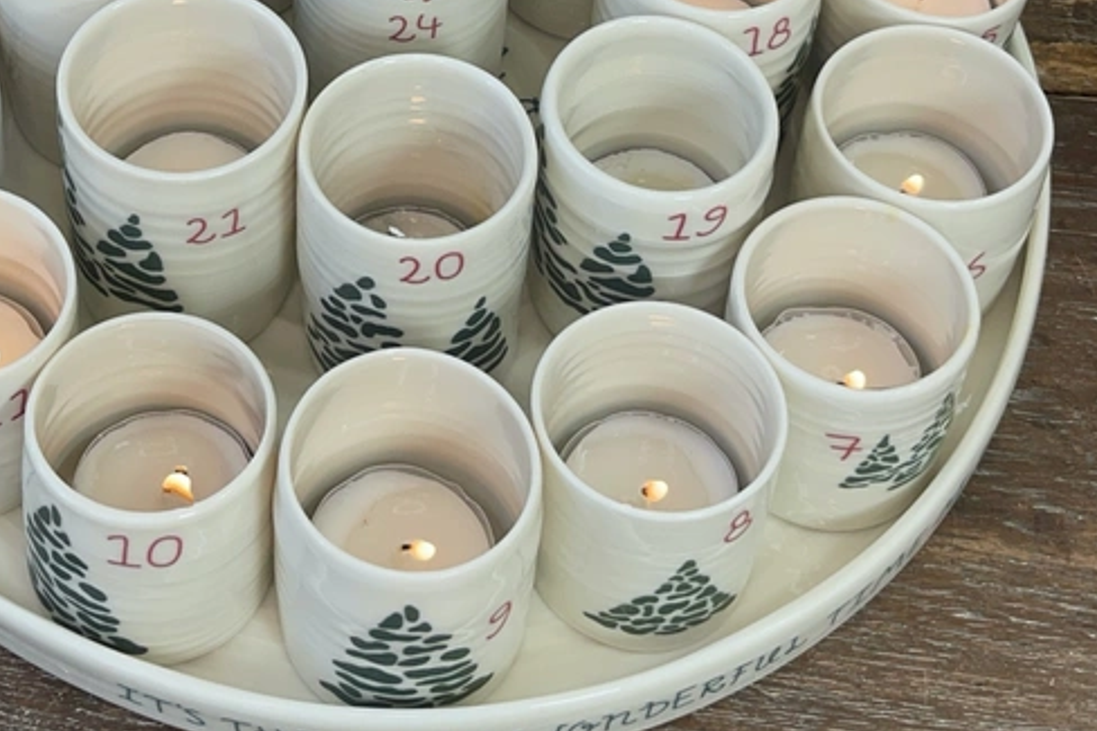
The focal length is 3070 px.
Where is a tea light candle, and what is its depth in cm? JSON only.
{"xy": [653, 462], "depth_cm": 67.4}
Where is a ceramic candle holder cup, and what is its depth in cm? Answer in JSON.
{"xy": [385, 601], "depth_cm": 61.3}
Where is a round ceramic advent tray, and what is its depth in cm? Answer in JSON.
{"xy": [259, 664], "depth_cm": 65.6}
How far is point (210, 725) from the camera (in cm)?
65.2
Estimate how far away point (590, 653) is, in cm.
66.0
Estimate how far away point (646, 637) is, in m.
0.654
